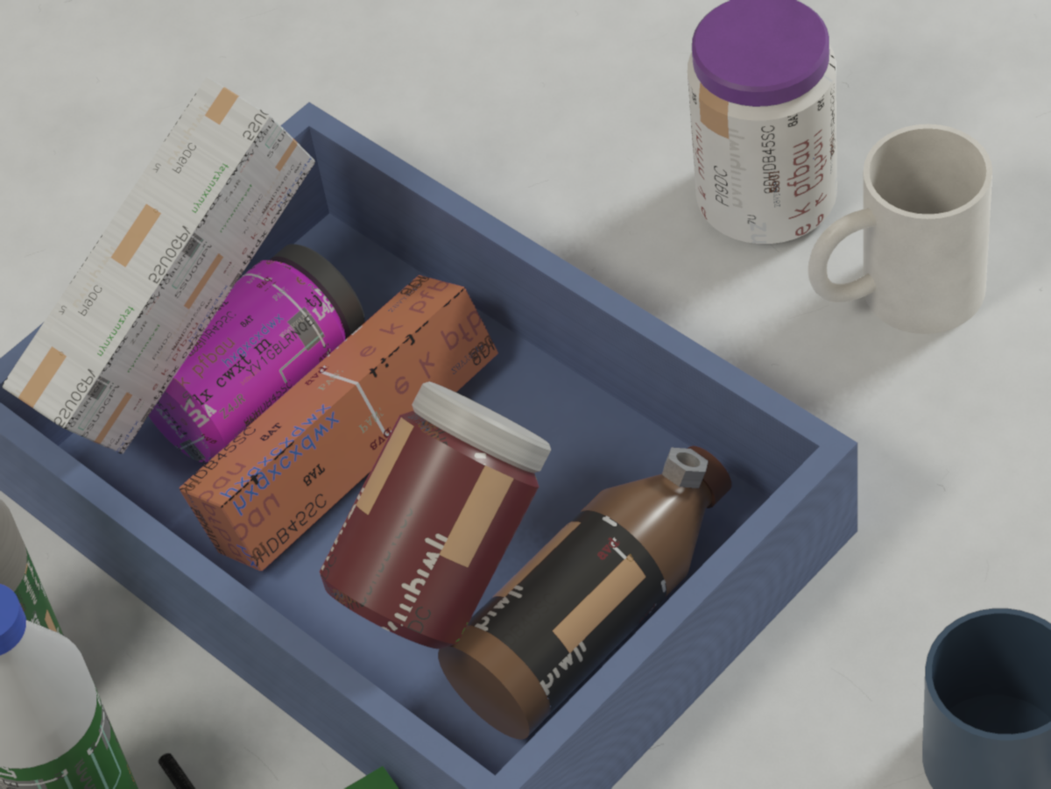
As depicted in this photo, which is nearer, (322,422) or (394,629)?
(394,629)

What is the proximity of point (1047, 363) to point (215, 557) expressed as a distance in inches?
17.59

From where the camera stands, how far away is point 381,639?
1.352 meters

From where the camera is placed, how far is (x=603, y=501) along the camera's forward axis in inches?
52.06

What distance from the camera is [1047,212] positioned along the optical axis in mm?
1484

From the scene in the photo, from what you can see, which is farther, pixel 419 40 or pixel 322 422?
pixel 419 40

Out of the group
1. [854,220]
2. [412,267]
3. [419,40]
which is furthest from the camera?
[419,40]

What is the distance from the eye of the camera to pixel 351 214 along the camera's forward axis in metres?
1.512

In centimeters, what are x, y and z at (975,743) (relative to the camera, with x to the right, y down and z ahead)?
(20.1, 15.6, 120.9)

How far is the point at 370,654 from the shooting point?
134.7 centimetres

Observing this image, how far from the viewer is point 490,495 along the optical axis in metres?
1.241

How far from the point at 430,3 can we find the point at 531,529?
0.399 meters

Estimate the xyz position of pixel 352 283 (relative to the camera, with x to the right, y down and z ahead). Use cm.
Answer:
(-9.6, -6.1, 149.8)

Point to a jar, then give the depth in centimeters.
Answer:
(763, 119), 140.5 centimeters

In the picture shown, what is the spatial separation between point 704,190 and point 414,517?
0.328 meters

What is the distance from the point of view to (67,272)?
1.528 m

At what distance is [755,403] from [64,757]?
378 millimetres

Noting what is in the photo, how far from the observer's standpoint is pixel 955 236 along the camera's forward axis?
1.381 metres
